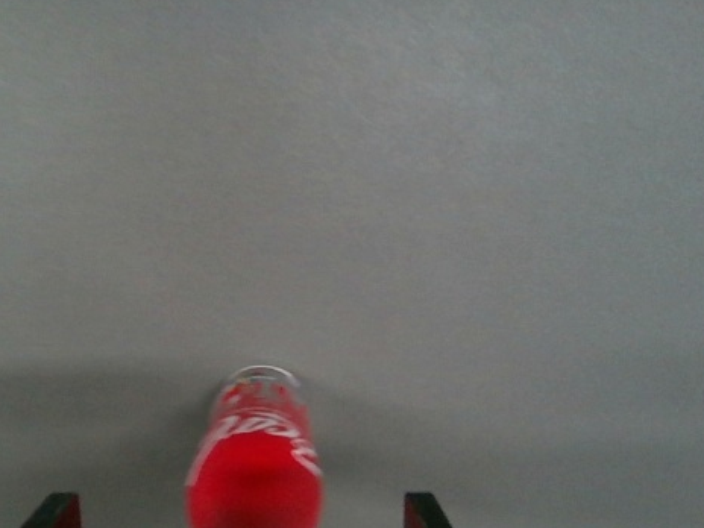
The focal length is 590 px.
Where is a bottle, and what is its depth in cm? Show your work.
Location: (254, 478)
Opposite edges: (188, 517), (317, 517)
Span in pixels = 317 - 188 = 129 px
Real span ≈ 4.4 cm
Depth = focal length · real span / span in pixels = 590 · 4.4 / 129 = 20.1 cm
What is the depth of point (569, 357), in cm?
32.5
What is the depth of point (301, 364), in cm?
32.5
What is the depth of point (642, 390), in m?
0.33
